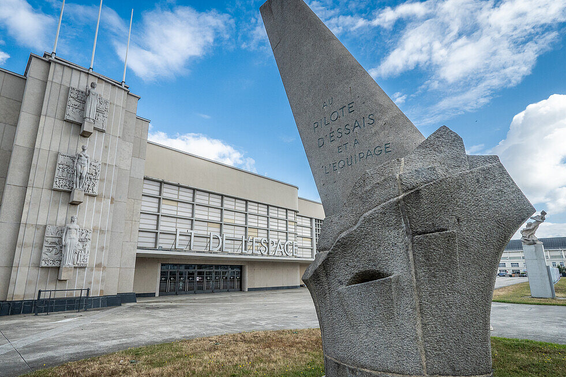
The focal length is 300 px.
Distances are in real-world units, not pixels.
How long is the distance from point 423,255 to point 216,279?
27.5 meters

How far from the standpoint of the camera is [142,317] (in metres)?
11.5

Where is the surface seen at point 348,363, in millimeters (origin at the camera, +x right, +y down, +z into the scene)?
(589, 1571, 2668)

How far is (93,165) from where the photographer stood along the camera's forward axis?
15621 millimetres

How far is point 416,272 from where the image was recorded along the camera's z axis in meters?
2.49

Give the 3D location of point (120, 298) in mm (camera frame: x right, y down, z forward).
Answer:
(-8760, 5961, 16016)

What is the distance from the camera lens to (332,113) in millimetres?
3927

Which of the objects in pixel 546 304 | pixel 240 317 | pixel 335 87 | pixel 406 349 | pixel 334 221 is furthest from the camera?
pixel 546 304

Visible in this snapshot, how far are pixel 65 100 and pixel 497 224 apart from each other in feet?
62.3

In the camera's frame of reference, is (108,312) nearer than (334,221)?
No

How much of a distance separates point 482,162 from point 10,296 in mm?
17428

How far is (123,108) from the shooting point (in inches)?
704

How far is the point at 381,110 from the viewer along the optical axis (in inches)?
136

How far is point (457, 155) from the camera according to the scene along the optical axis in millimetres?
2733

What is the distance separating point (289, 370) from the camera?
4.95 m

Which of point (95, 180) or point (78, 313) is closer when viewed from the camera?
point (78, 313)

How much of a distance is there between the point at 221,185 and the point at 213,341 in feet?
68.7

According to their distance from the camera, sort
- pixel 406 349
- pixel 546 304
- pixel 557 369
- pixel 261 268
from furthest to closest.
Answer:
pixel 261 268
pixel 546 304
pixel 557 369
pixel 406 349

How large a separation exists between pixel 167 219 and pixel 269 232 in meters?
10.8

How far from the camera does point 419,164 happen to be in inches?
107

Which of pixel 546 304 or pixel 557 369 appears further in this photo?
pixel 546 304

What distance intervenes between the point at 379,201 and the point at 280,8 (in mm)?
3690

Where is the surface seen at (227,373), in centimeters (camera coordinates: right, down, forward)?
(-91, 301, 483)
